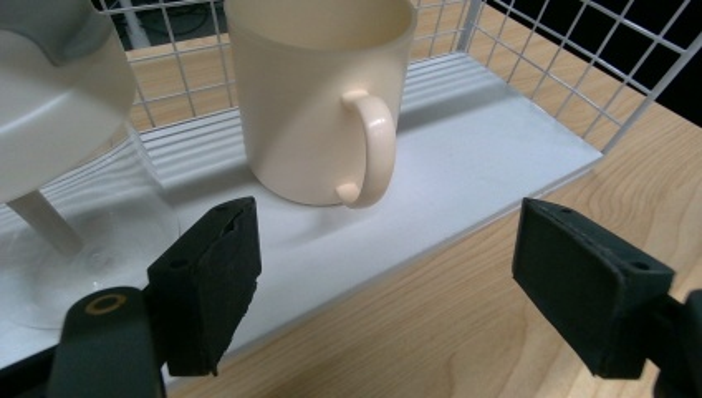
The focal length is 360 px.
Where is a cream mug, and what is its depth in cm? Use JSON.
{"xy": [315, 100], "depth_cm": 14.3}
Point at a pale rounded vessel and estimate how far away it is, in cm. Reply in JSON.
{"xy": [50, 92], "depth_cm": 8.1}
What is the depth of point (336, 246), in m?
0.184
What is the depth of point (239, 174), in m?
0.207
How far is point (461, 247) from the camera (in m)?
0.211
